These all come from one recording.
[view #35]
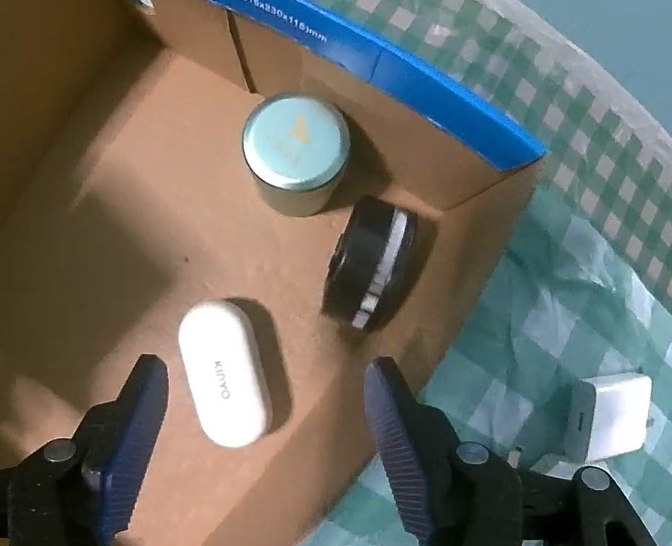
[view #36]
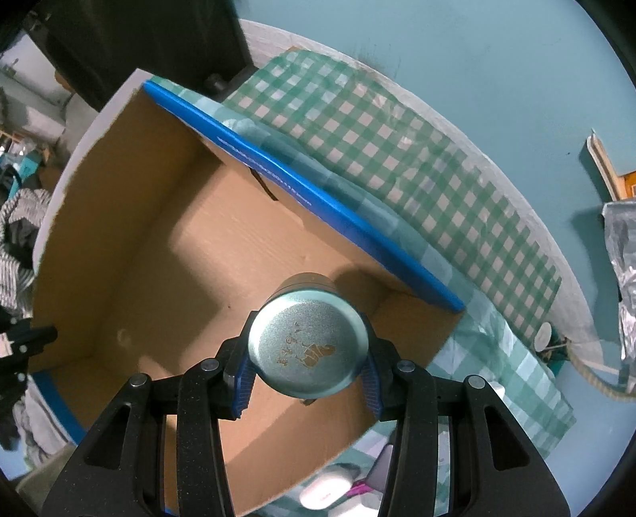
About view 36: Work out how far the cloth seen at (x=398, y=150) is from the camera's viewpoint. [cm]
About 54.5 cm.
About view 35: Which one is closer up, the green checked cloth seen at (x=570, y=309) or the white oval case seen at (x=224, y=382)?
Going with the white oval case.
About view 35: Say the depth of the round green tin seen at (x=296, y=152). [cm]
Roughly 16.8 cm from the viewpoint.
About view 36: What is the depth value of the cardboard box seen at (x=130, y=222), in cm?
17.5 cm, roughly.
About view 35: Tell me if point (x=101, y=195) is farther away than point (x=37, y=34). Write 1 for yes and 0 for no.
1
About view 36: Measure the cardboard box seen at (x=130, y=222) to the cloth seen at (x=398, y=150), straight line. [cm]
Straight line: 57.2 cm.
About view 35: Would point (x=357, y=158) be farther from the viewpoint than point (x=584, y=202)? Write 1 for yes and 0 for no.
0
